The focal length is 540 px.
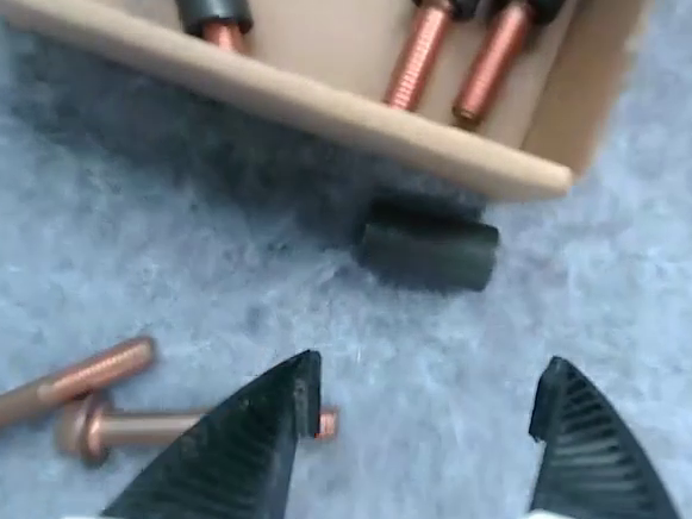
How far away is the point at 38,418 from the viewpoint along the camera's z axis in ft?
0.527

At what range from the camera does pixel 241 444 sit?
95 mm

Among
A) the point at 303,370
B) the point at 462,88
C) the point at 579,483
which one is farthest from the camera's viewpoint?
the point at 462,88

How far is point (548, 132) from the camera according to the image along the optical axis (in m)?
0.124

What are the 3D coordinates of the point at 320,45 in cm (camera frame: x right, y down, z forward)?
(-0.7, -5.8, 14.6)

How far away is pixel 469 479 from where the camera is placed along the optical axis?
153 millimetres

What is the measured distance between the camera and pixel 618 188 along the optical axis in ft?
0.472

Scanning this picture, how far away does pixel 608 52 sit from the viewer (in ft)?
0.341

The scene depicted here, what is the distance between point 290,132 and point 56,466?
0.391ft

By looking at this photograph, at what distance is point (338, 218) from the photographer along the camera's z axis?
0.493 ft

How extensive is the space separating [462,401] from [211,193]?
0.092m

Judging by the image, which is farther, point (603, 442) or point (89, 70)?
point (89, 70)

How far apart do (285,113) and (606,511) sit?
99mm

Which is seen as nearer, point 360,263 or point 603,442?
point 603,442

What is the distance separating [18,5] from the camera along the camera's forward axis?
103 mm

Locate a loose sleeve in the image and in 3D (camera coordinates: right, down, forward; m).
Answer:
(430, 248), at (0.021, -0.003, 0.134)

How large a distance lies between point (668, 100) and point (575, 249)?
46 mm

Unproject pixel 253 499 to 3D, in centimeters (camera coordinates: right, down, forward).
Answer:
(-1.4, 3.7, 8.4)
